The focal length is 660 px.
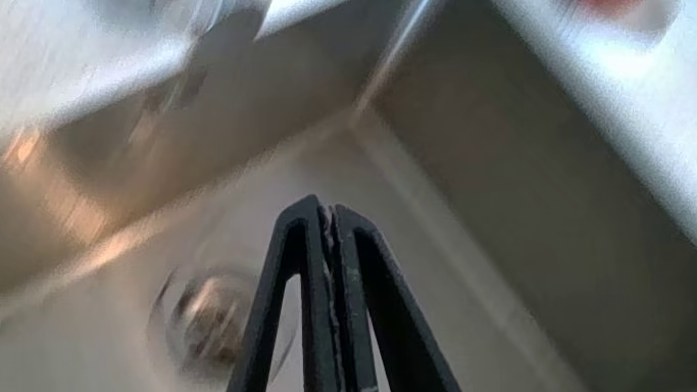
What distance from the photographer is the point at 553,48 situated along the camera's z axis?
49.5 cm

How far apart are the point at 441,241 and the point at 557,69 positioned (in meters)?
0.210

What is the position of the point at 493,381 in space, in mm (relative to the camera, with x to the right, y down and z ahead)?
(130, 169, 609)

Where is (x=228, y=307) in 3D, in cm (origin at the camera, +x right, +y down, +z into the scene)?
(-10.5, 9.6, 55.7)

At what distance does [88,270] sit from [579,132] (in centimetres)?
39.8

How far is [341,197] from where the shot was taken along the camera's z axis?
25.26 inches

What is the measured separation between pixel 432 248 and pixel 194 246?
8.98 inches

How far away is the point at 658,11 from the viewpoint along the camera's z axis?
0.519 metres

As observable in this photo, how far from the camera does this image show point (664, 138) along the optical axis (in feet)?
1.621

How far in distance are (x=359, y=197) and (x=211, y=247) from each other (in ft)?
0.503

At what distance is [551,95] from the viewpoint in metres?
0.515

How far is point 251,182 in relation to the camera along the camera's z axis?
61.6cm

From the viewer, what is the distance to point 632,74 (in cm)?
50.6

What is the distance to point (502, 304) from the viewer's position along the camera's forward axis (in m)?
0.644

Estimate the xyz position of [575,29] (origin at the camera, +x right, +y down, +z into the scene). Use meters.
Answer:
(0.157, -0.116, 0.497)

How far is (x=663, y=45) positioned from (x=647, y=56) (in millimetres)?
21

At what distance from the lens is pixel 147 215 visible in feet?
1.797
